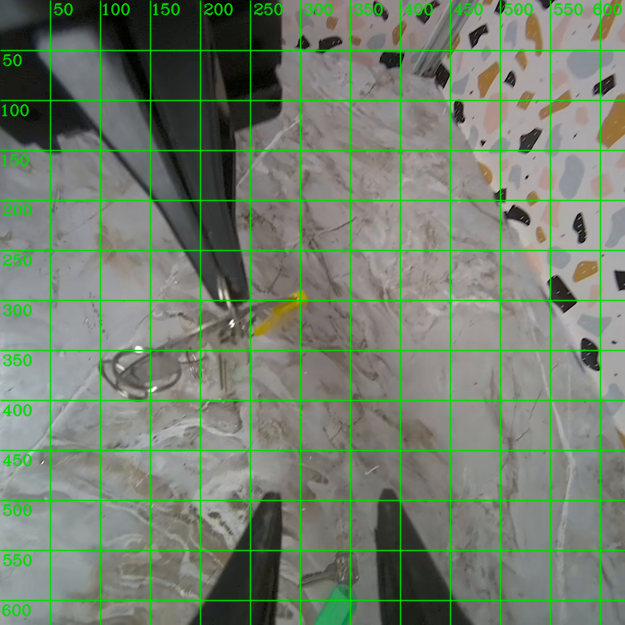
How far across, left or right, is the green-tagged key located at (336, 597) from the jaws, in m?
right: 0.008
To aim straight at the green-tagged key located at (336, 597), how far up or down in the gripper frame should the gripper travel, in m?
down: 0.241
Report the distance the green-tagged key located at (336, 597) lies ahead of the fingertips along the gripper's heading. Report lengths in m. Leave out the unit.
0.095
